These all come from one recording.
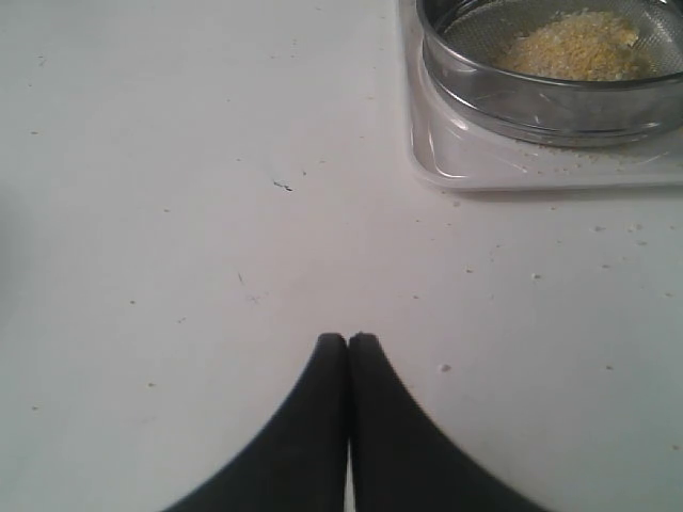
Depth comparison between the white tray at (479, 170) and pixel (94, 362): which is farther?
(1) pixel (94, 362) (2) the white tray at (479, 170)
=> (2) the white tray at (479, 170)
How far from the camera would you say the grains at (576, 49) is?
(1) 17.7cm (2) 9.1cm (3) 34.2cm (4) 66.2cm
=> (3) 34.2cm
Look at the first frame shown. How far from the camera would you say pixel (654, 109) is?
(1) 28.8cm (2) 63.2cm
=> (1) 28.8cm
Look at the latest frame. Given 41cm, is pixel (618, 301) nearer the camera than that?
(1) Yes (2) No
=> (1) Yes
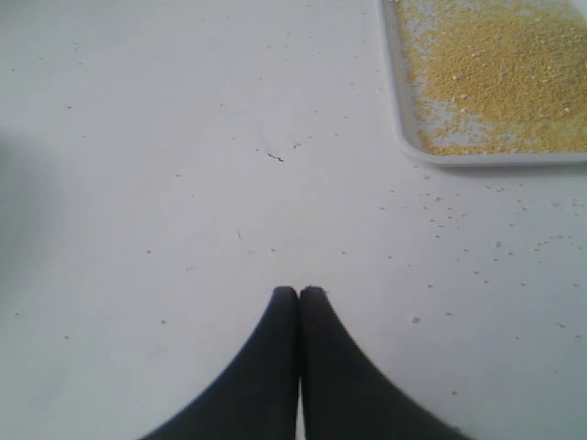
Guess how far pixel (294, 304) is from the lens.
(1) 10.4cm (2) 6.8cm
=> (1) 10.4cm
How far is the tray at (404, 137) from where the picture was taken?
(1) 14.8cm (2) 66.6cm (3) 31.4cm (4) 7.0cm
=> (3) 31.4cm
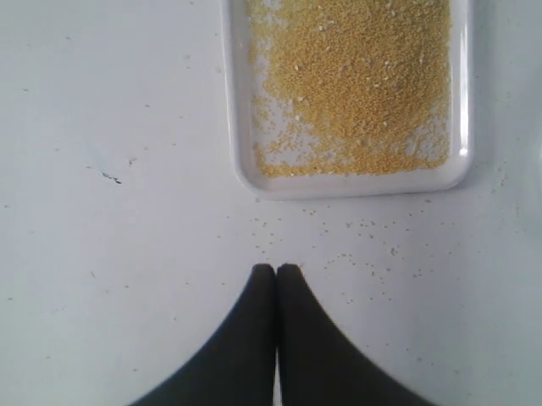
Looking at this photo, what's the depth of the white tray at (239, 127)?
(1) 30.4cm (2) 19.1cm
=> (1) 30.4cm
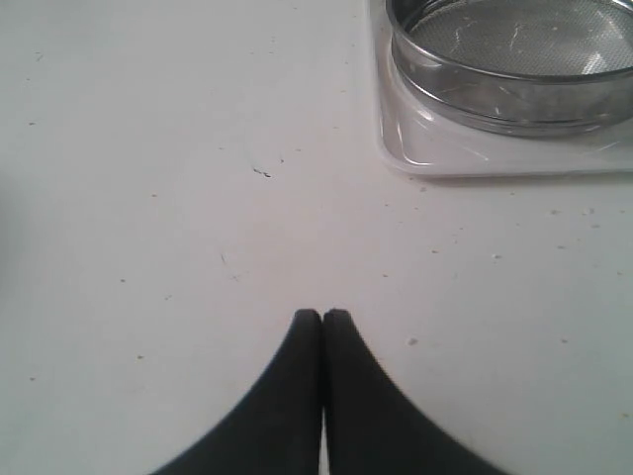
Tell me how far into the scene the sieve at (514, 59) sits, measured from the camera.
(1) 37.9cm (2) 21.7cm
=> (1) 37.9cm
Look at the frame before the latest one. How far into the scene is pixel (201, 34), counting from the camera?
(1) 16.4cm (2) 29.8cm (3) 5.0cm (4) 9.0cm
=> (2) 29.8cm
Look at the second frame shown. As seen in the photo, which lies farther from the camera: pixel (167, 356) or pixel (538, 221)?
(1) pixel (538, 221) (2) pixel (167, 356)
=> (1) pixel (538, 221)
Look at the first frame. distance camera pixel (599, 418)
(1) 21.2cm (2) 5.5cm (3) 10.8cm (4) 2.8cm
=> (1) 21.2cm
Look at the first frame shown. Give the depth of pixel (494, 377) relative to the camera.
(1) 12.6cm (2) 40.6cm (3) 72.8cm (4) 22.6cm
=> (4) 22.6cm
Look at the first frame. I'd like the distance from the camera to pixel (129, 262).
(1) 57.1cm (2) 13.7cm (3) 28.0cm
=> (3) 28.0cm
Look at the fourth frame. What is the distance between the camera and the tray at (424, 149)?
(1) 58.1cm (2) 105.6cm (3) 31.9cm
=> (3) 31.9cm
